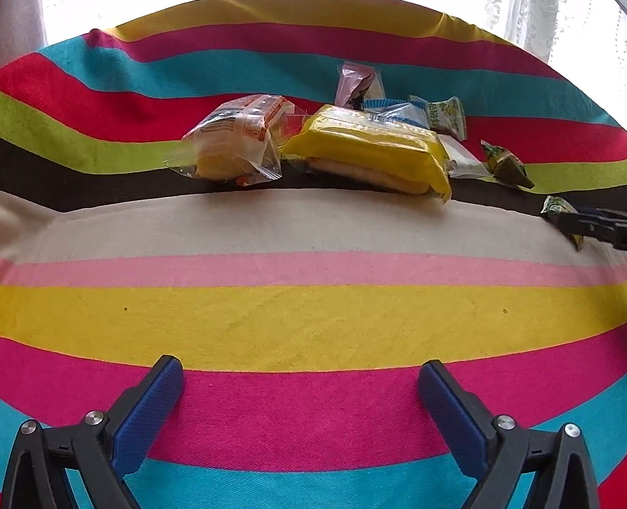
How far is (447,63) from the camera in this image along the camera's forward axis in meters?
0.245

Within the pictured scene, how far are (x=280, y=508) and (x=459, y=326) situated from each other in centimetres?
11.8

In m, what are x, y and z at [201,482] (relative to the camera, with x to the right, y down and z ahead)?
(-0.042, 0.086, 0.073)

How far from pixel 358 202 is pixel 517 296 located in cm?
12.4

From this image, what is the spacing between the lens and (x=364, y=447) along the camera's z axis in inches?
3.47

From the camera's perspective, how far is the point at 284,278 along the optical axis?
0.142 meters

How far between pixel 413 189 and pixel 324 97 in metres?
0.164

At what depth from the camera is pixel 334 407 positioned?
0.099m

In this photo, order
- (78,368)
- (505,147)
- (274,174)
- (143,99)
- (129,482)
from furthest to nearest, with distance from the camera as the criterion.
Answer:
(505,147), (143,99), (274,174), (78,368), (129,482)

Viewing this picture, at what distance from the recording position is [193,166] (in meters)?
0.175

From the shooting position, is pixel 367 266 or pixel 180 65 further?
pixel 180 65

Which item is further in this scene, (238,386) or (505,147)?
(505,147)

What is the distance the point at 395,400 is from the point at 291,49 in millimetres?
333

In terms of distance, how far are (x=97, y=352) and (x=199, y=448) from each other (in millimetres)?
73

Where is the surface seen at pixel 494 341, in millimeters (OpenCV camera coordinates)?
(97, 43, 121)

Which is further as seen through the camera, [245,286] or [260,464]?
[245,286]

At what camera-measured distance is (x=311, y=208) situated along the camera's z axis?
0.180m

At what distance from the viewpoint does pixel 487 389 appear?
0.103 metres

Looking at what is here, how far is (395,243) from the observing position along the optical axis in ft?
0.535

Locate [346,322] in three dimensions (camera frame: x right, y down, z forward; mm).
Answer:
(15, 31, 126)

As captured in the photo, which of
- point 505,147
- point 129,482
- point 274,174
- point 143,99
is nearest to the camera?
point 129,482

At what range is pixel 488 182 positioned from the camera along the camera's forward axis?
0.231m

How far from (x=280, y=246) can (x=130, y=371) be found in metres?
0.104
